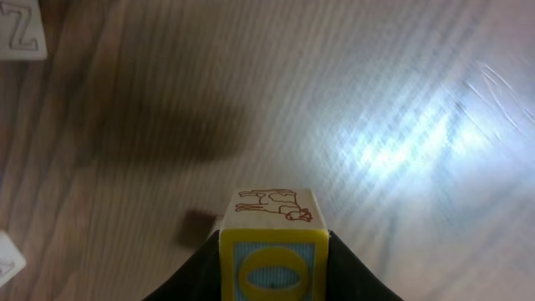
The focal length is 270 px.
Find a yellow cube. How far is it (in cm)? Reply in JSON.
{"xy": [273, 233], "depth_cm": 7.3}
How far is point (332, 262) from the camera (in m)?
0.07
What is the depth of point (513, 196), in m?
0.17
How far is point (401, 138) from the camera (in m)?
0.16
